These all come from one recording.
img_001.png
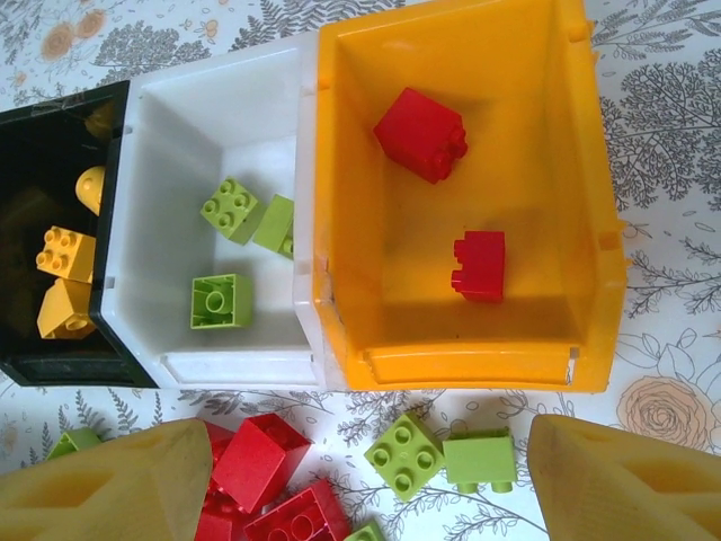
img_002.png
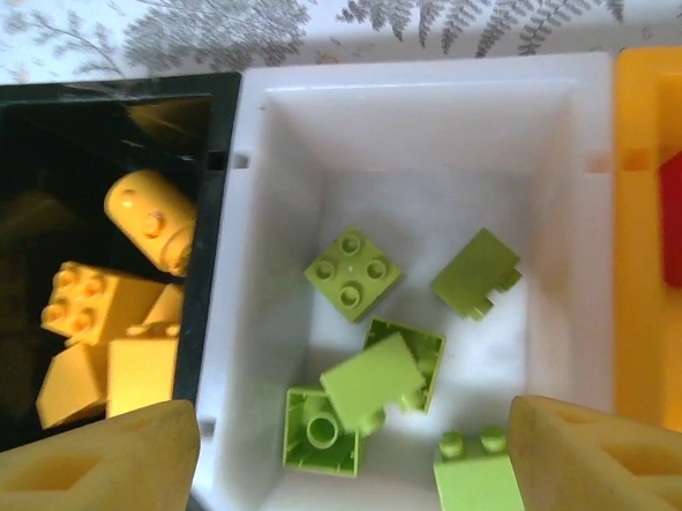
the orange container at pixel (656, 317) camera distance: 116 millimeters
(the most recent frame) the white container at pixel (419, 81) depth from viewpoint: 143 millimeters
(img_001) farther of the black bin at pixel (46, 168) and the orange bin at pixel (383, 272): the black bin
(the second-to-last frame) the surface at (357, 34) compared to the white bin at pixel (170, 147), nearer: the surface at (357, 34)
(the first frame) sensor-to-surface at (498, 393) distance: 233 millimeters
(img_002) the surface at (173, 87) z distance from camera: 168 millimeters
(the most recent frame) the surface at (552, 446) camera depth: 76 millimeters
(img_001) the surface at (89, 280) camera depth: 295 millimeters
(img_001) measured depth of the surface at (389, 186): 271 millimeters
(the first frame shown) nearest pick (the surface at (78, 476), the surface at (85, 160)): the surface at (78, 476)
